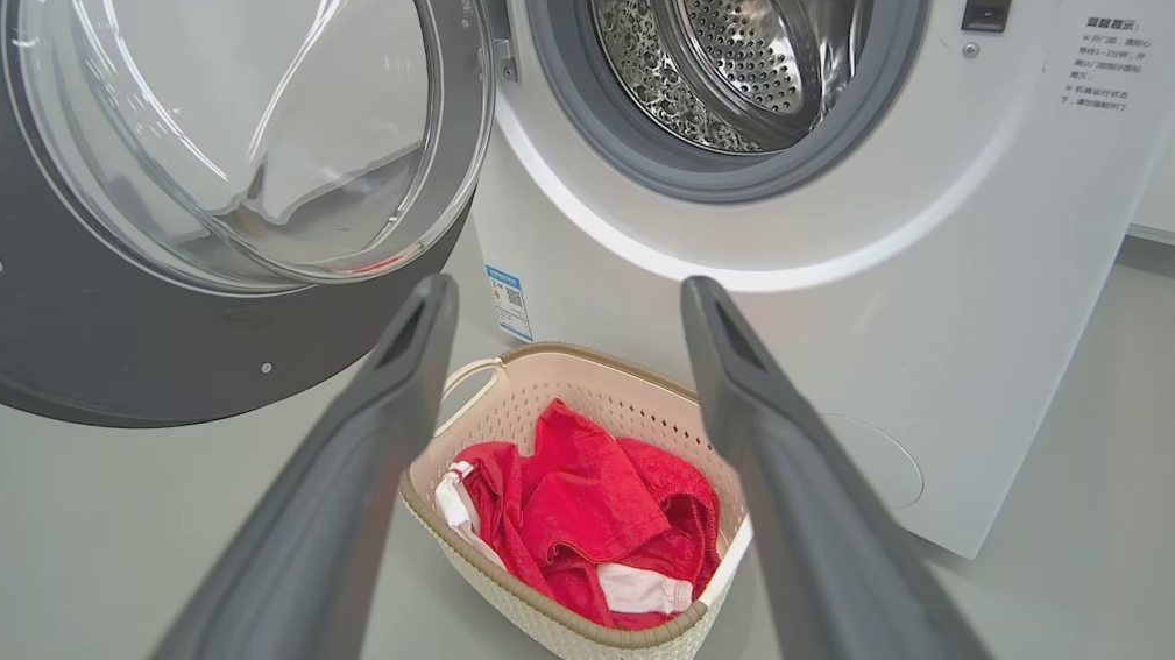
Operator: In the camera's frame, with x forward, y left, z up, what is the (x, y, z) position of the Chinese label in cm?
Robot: 27.9, -28.9, 11.7
